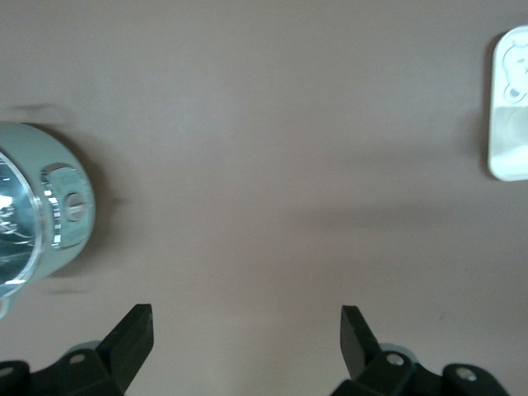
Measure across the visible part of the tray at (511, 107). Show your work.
Actual span: about 21.7 cm
Edges: (507, 31), (507, 181)
Apparent span = 181 - 31 = 150 px
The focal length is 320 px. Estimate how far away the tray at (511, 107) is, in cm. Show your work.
Distance from the camera = focal length * actual span / apparent span = 320 * 21.7 / 150 = 46.3 cm
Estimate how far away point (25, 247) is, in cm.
47.1
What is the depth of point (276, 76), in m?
0.486
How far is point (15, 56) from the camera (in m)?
0.491
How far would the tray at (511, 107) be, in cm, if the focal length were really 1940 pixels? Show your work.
Distance from the camera = focal length * actual span / apparent span = 1940 * 21.7 / 150 = 280.7 cm
